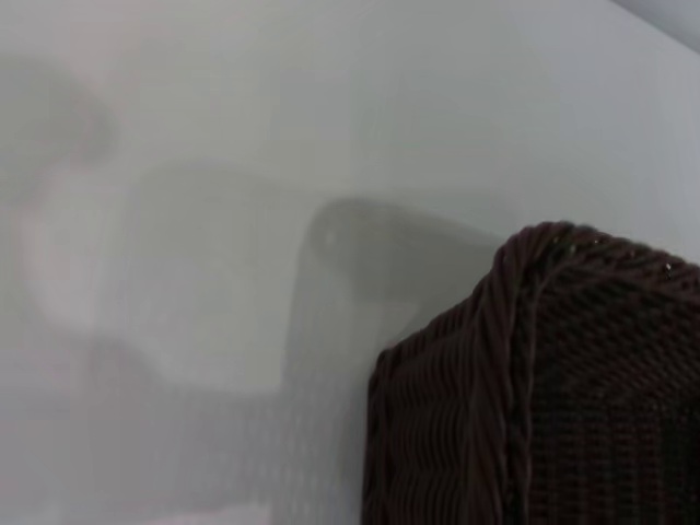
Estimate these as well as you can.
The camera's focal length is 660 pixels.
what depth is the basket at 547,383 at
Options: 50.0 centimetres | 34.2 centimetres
34.2 centimetres
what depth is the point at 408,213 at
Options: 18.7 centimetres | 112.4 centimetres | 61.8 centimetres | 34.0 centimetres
34.0 centimetres
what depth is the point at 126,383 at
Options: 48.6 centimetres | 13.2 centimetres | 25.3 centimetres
25.3 centimetres
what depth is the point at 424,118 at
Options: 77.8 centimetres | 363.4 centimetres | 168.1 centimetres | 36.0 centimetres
36.0 centimetres
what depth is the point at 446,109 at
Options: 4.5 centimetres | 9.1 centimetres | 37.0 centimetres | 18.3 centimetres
37.0 centimetres
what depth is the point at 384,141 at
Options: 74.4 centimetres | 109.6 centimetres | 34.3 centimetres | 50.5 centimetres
34.3 centimetres
